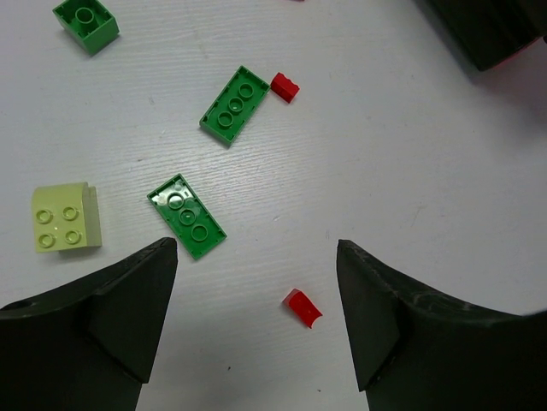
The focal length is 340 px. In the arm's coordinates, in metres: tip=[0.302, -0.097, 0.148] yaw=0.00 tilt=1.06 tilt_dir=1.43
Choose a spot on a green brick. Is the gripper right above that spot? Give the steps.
Green brick: pixel (86, 19)
Going straight down, the gripper lands at: (222, 254)
Offset right in the picture ≈ -0.114 m
Offset up in the picture ≈ 0.183 m
Picture right, in the arm's axes = (cos(yaw), sin(yaw)) = (cos(0.00), sin(0.00)) = (1.000, 0.000)
Picture up, in the arm's axes = (-sin(yaw), cos(yaw)) = (0.000, 1.000)
Move = offset right × picture right + offset up × picture up = -0.114 × (1.000, 0.000) + 0.183 × (0.000, 1.000) = (-0.114, 0.183) m
Goal = tip + move = (0.302, -0.097) + (-0.114, 0.183) = (0.188, 0.086) m
Length of the move = √((-0.114)² + 0.183²) = 0.216 m
Lined up (within 0.02 m)? 0.216 ≥ 0.02, so no
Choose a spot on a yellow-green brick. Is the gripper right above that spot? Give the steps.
Yellow-green brick: pixel (65, 209)
Going straight down, the gripper lands at: (222, 254)
Offset right in the picture ≈ -0.109 m
Offset up in the picture ≈ 0.027 m
Picture right, in the arm's axes = (cos(yaw), sin(yaw)) = (cos(0.00), sin(0.00)) = (1.000, 0.000)
Picture up, in the arm's axes = (-sin(yaw), cos(yaw)) = (0.000, 1.000)
Move = offset right × picture right + offset up × picture up = -0.109 × (1.000, 0.000) + 0.027 × (0.000, 1.000) = (-0.109, 0.027) m
Goal = tip + move = (0.302, -0.097) + (-0.109, 0.027) = (0.193, -0.070) m
Length of the move = √((-0.109)² + 0.027²) = 0.112 m
Lined up (within 0.02 m)? 0.112 ≥ 0.02, so no
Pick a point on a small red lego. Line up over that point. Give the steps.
Small red lego: pixel (284, 87)
Going straight down, the gripper lands at: (222, 254)
Offset right in the picture ≈ 0.049 m
Offset up in the picture ≈ 0.144 m
Picture right, in the arm's axes = (cos(yaw), sin(yaw)) = (cos(0.00), sin(0.00)) = (1.000, 0.000)
Picture up, in the arm's axes = (-sin(yaw), cos(yaw)) = (0.000, 1.000)
Move = offset right × picture right + offset up × picture up = 0.049 × (1.000, 0.000) + 0.144 × (0.000, 1.000) = (0.049, 0.144) m
Goal = tip + move = (0.302, -0.097) + (0.049, 0.144) = (0.351, 0.047) m
Length of the move = √(0.049² + 0.144²) = 0.152 m
Lined up before the move (within 0.02 m)? 0.152 ≥ 0.02, so no
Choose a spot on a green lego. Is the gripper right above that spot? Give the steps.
Green lego: pixel (234, 106)
Going straight down, the gripper lands at: (222, 254)
Offset right in the picture ≈ 0.007 m
Offset up in the picture ≈ 0.126 m
Picture right, in the arm's axes = (cos(yaw), sin(yaw)) = (cos(0.00), sin(0.00)) = (1.000, 0.000)
Picture up, in the arm's axes = (-sin(yaw), cos(yaw)) = (0.000, 1.000)
Move = offset right × picture right + offset up × picture up = 0.007 × (1.000, 0.000) + 0.126 × (0.000, 1.000) = (0.007, 0.126) m
Goal = tip + move = (0.302, -0.097) + (0.007, 0.126) = (0.309, 0.029) m
Length of the move = √(0.007² + 0.126²) = 0.126 m
Lined up (within 0.02 m)? 0.126 ≥ 0.02, so no
